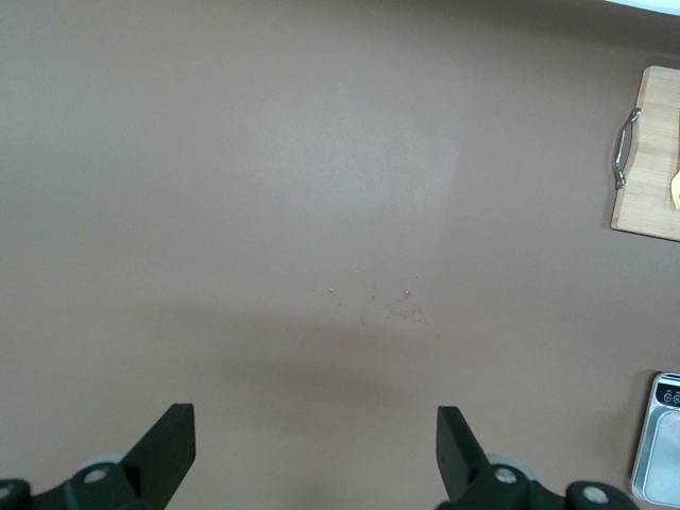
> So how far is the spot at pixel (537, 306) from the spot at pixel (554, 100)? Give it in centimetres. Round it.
The Euclidean distance from the spot at pixel (537, 306) to the spot at pixel (554, 100) measures 31 cm.
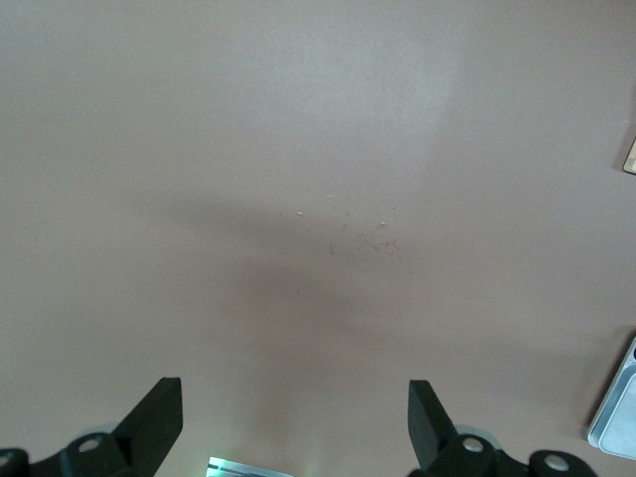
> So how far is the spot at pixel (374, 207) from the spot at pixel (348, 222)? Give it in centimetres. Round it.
The Euclidean distance from the spot at pixel (374, 207) to the spot at pixel (348, 222) measures 4 cm.
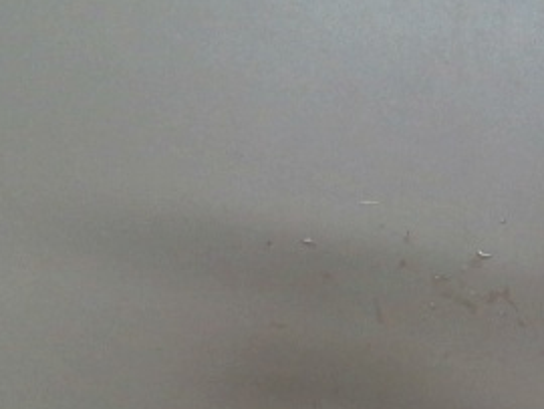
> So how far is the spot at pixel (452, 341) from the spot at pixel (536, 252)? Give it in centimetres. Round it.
The Euclidean distance from the spot at pixel (452, 341) to the spot at pixel (536, 252) measures 8 cm.
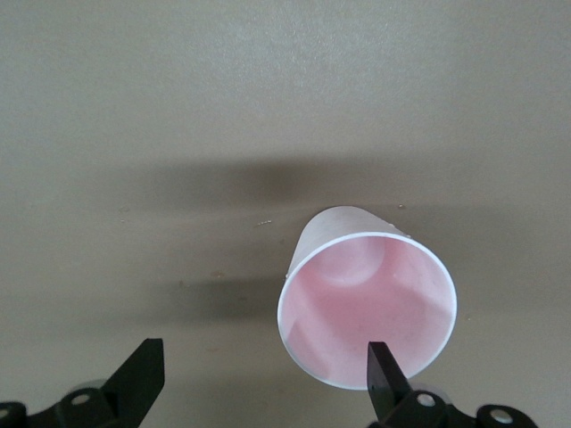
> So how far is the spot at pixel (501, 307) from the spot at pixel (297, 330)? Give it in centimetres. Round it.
The Euclidean distance from the spot at pixel (501, 307) to the spot at pixel (297, 330) measures 16 cm.
